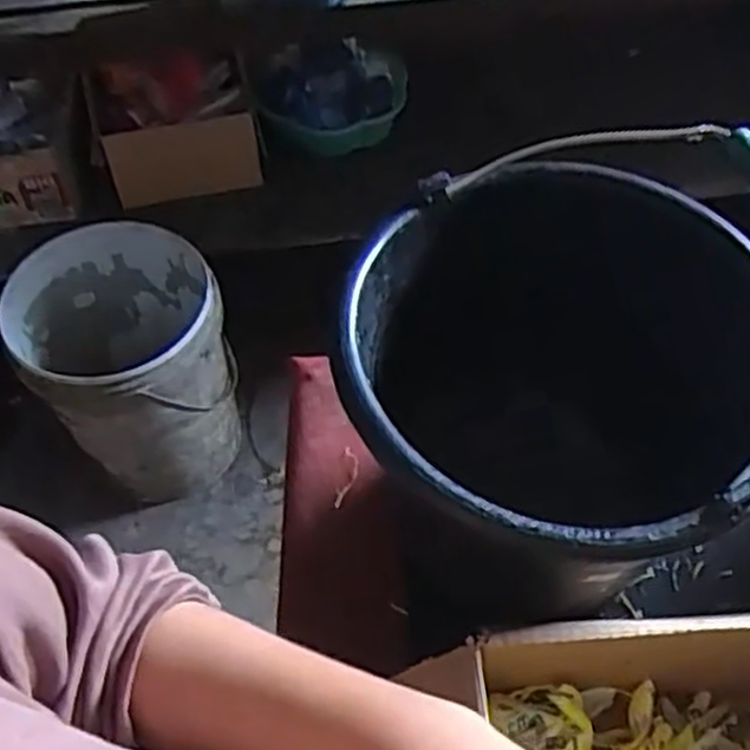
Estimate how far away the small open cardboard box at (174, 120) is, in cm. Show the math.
Edge pixels: (95, 139), (252, 112)
Physical size ≈ 25.4 cm
Apparent size = √((252 − 95)² + (139 − 112)²) = 159 px
Focal length ≈ 860 px
Distance from the camera = focal length × physical size / apparent size = 860 × 25.4 / 159 = 137.4 cm
